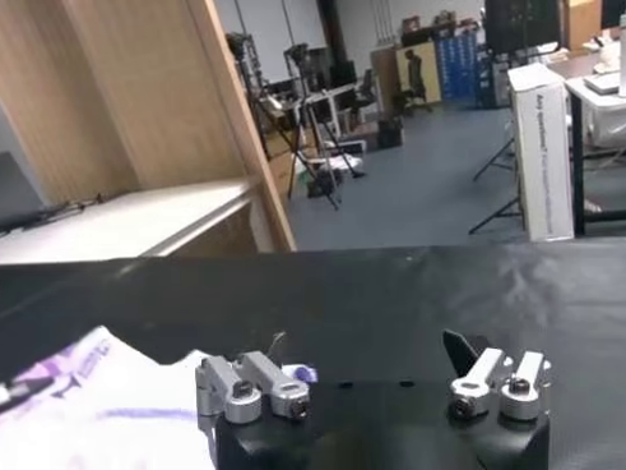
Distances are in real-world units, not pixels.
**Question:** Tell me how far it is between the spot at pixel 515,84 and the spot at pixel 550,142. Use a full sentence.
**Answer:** The Euclidean distance from the spot at pixel 515,84 to the spot at pixel 550,142 measures 20 centimetres.

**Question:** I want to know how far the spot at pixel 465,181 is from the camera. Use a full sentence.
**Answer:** Relative to the camera, the spot at pixel 465,181 sits at a depth of 322 centimetres.

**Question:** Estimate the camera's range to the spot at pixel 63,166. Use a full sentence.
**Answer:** The scene depth at the spot at pixel 63,166 is 201 centimetres.

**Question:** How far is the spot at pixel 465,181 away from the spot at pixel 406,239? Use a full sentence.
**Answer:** Going straight from the spot at pixel 465,181 to the spot at pixel 406,239 covers 101 centimetres.

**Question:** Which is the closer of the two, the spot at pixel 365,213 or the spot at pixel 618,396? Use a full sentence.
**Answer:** In the depth comparison of the spot at pixel 365,213 and the spot at pixel 618,396, the closer one is the spot at pixel 618,396.

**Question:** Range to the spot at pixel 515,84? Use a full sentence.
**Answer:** The distance between the lens and the spot at pixel 515,84 is 112 centimetres.

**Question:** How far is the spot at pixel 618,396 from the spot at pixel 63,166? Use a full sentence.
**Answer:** The straight-line distance between the spot at pixel 618,396 and the spot at pixel 63,166 is 224 centimetres.

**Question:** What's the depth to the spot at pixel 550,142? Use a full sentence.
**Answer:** By my estimate, the spot at pixel 550,142 is 104 centimetres from the camera.

